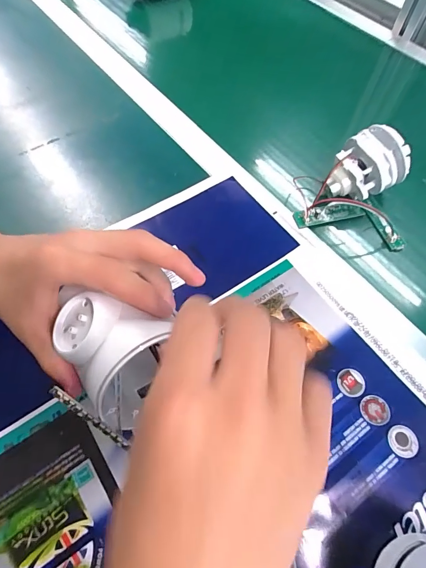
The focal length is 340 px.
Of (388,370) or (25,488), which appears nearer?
(25,488)

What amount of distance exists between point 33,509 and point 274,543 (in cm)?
21.0

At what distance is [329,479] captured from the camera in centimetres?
25.0

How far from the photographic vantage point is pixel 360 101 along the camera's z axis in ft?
2.33

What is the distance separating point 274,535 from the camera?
11.4 cm

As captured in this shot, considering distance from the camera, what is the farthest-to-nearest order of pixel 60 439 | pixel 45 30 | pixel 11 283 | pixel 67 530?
pixel 45 30
pixel 60 439
pixel 67 530
pixel 11 283

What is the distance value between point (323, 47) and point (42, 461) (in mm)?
861

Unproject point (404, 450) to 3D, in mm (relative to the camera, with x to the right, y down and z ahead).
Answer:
(147, 129, 260)

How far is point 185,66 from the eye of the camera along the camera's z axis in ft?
3.33

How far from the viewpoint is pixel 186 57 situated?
0.99 metres

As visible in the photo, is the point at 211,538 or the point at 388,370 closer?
the point at 211,538

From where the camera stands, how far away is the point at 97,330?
198mm

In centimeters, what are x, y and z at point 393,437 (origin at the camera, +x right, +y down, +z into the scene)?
(14.2, 12.1, 26.6)

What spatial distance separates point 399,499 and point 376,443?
3.8cm

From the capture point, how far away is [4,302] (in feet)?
0.71

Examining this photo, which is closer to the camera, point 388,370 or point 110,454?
point 110,454

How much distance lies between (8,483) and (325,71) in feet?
2.97

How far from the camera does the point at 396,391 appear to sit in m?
0.28

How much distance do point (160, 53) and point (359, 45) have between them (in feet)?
1.89

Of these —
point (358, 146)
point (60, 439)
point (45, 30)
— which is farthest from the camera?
point (45, 30)

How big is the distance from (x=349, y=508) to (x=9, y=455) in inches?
10.14

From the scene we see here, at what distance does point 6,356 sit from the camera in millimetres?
300

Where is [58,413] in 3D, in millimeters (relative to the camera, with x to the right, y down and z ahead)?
(-125, 105, 274)
